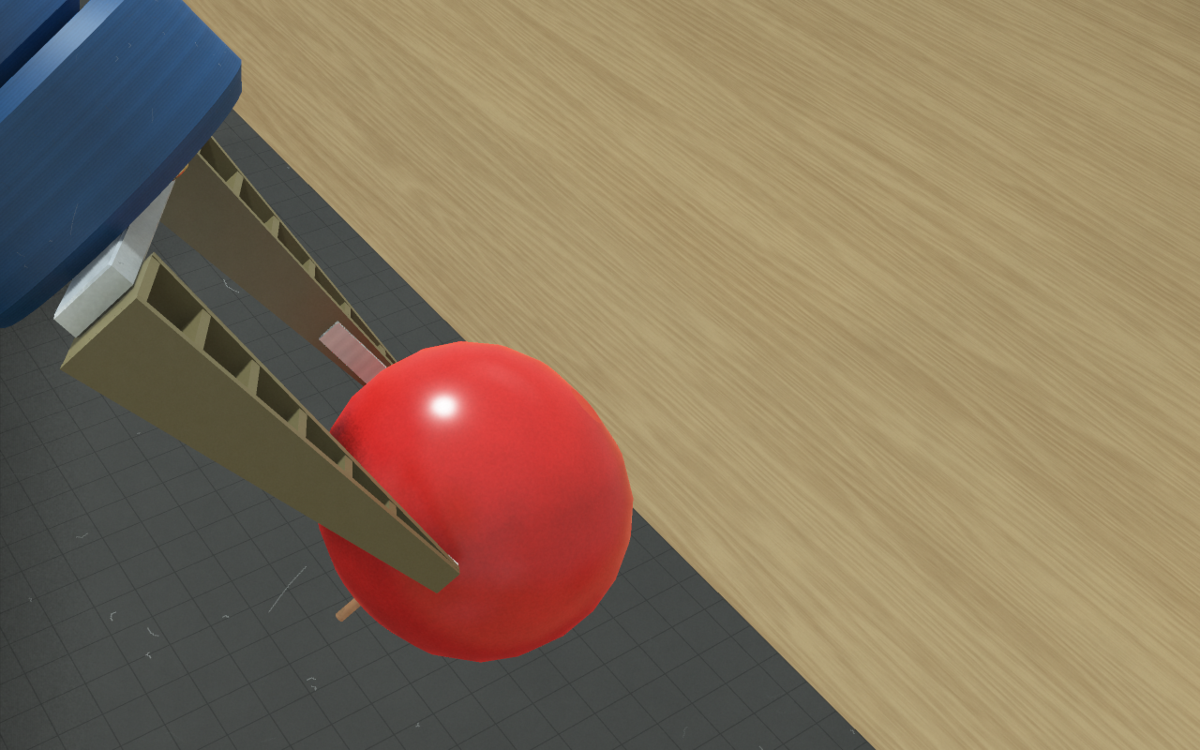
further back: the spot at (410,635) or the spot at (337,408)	spot at (337,408)
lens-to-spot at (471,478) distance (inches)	12
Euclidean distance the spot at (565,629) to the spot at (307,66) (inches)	100
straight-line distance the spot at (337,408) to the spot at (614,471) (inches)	13
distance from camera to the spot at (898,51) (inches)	115
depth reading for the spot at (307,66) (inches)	108
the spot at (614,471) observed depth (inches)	13
